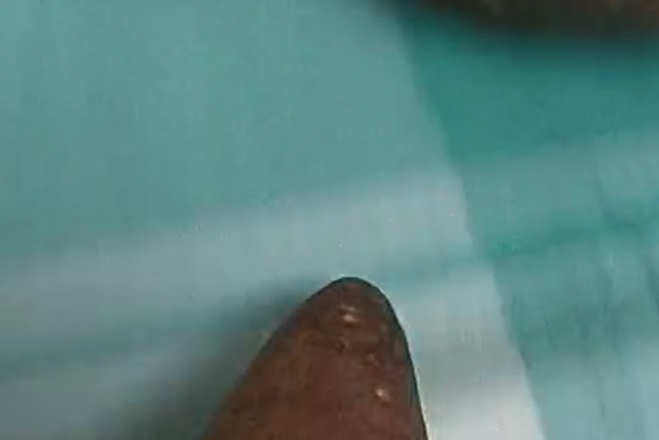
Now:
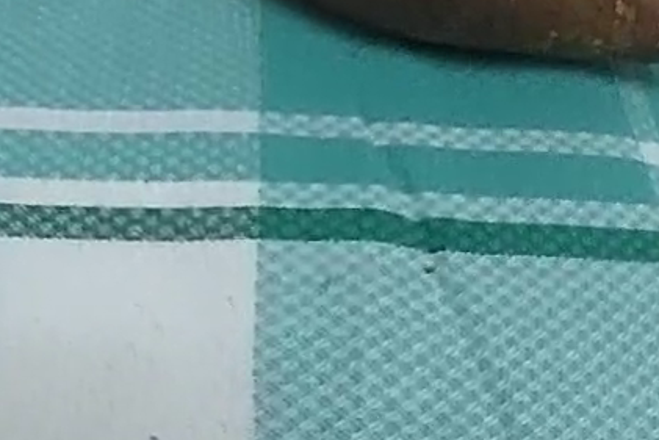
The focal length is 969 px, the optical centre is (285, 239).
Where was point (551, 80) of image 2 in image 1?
out of view
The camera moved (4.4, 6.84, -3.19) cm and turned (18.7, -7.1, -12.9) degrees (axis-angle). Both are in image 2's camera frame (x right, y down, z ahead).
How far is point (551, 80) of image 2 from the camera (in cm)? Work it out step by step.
In image 1: out of view, so can't triangulate
Estimated depth ≈ 18.0 cm
